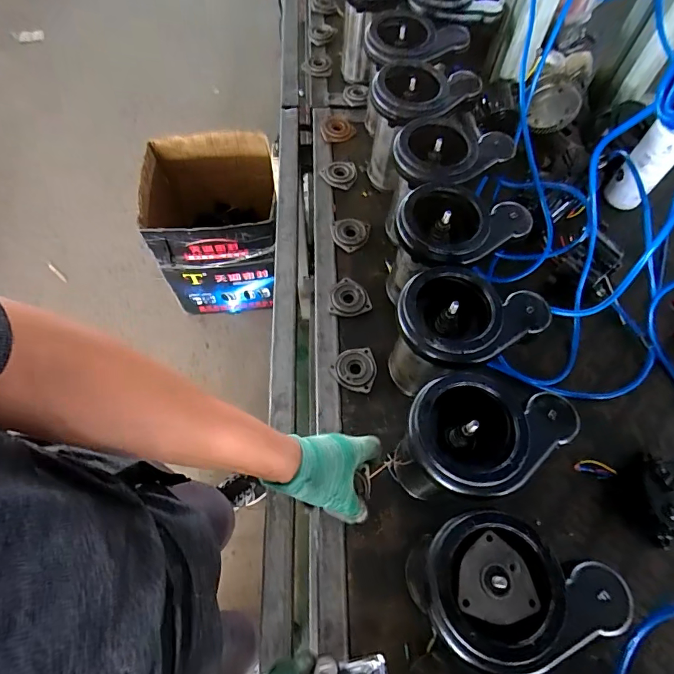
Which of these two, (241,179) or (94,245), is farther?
(94,245)

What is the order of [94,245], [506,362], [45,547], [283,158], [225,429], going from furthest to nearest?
[94,245] > [283,158] > [506,362] > [225,429] > [45,547]

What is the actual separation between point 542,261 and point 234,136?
103.7 centimetres

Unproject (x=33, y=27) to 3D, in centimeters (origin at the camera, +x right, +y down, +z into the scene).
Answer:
(-139.3, -142.0, 199.3)

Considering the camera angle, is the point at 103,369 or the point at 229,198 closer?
the point at 103,369

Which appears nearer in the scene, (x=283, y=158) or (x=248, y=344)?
(x=283, y=158)

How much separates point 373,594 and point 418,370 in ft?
0.88

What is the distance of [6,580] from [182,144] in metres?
1.34

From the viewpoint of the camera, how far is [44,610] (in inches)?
9.32

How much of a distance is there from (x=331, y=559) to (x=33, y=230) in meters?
2.00

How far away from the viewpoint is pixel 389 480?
0.58 m

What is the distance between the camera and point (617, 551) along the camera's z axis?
0.54 meters

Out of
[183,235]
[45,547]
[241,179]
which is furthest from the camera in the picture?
[241,179]

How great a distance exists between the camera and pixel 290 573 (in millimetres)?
523

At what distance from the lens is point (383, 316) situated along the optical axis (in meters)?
0.68

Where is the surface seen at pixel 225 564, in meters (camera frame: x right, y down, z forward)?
(-0.307, 0.625, 1.196)

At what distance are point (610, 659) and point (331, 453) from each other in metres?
0.38

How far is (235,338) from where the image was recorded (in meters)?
1.57

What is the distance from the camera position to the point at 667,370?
0.65 meters

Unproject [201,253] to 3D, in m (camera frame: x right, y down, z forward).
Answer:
(-0.389, -0.239, 1.244)

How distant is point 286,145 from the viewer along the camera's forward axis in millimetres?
863

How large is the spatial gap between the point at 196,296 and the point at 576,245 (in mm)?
1140

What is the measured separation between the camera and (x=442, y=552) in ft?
1.23
